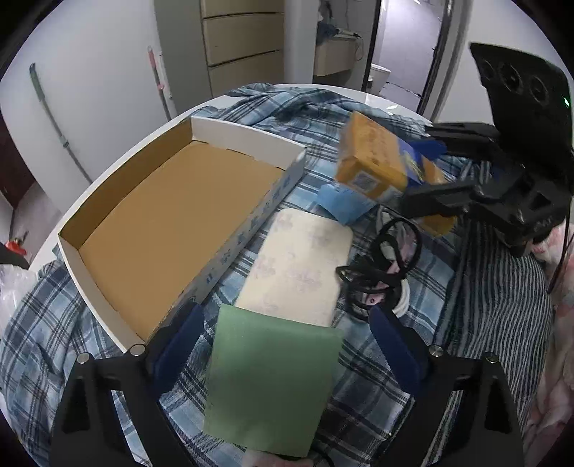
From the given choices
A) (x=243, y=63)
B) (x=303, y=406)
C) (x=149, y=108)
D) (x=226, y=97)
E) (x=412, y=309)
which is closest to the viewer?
(x=303, y=406)

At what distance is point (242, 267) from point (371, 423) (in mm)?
165

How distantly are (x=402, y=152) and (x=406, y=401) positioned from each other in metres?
0.181

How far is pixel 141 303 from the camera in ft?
0.514

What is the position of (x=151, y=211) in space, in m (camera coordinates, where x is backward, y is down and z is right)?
(-0.209, -0.034, -0.150)

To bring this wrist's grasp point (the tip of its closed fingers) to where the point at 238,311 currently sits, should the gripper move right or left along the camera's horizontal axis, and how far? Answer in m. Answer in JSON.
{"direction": "left", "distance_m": 0.027}

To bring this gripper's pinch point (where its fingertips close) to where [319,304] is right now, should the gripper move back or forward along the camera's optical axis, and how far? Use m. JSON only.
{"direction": "forward", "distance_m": 0.027}

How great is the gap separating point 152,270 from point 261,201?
118 mm

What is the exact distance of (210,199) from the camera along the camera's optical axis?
8.68 inches

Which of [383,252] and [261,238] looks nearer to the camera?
[383,252]

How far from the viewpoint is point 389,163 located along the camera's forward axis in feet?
0.335

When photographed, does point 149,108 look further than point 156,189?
Yes

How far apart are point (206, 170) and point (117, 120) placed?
1.158 meters

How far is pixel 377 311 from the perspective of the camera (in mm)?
102

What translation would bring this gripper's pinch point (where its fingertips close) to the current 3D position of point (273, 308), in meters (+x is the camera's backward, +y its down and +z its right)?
(-0.024, 0.013, -0.009)

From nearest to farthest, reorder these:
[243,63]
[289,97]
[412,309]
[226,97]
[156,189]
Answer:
[412,309], [156,189], [289,97], [226,97], [243,63]

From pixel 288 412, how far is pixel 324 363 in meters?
0.038

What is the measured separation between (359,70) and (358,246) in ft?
8.405

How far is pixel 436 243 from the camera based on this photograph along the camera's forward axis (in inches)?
7.81

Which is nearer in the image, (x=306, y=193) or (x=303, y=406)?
(x=303, y=406)

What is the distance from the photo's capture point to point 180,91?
92.4 centimetres

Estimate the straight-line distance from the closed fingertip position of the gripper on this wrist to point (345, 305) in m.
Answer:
0.060

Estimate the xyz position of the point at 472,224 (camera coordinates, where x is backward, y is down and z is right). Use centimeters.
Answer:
(-19.0, -2.1, 21.7)

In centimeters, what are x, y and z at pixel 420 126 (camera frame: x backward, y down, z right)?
(-35.9, -24.7, 28.7)

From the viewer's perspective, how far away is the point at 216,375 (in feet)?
0.351

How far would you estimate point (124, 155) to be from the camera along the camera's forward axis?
29.3 centimetres

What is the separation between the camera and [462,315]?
0.133m
